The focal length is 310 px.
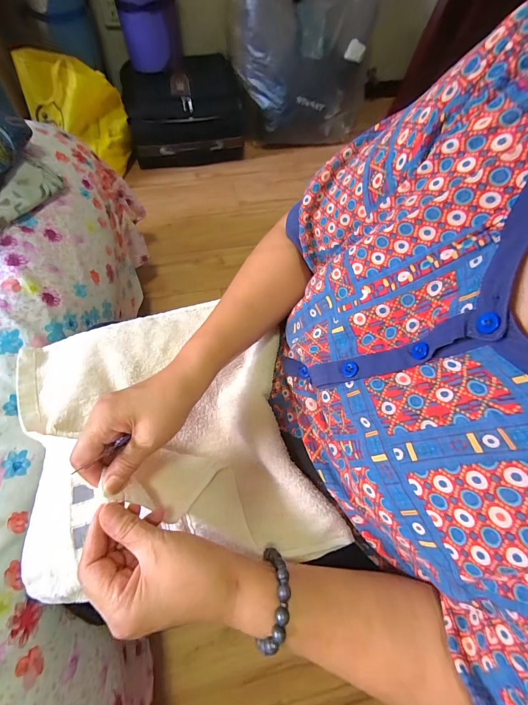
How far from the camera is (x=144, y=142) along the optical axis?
1111 mm

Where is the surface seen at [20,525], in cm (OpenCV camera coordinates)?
(-27.7, 19.1, 34.6)

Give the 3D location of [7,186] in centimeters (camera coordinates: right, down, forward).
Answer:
(-41.7, -27.1, 45.4)

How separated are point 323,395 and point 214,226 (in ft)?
3.34

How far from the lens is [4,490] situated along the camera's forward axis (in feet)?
1.15

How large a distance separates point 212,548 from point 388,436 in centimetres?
15.9

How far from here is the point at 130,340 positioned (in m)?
0.39

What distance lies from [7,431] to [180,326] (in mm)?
247

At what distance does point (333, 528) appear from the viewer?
0.33m

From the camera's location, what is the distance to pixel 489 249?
198 millimetres

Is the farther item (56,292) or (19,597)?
(56,292)

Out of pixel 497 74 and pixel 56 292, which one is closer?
pixel 497 74

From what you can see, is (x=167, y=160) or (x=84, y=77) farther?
(x=167, y=160)

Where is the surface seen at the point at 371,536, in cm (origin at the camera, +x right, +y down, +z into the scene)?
(9.9, 17.1, 32.3)

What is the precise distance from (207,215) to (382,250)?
1.05 m

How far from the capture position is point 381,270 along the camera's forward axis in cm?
25.0

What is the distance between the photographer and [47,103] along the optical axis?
0.94 meters

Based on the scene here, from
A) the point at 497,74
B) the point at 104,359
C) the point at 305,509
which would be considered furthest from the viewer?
the point at 104,359

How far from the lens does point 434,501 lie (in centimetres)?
21.2

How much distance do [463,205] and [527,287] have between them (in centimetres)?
6.3

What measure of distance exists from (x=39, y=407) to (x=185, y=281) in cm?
71.8

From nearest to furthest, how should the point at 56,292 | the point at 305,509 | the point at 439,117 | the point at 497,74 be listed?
the point at 497,74 → the point at 439,117 → the point at 305,509 → the point at 56,292

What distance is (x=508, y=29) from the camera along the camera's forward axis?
0.620 ft
